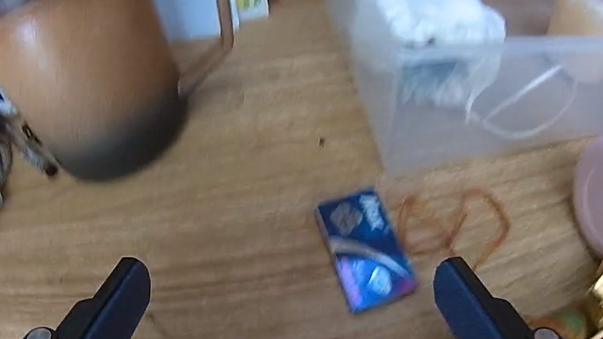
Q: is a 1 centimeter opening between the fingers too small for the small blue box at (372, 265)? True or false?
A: true
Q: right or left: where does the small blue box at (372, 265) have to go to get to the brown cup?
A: left
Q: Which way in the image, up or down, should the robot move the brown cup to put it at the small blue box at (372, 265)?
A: down
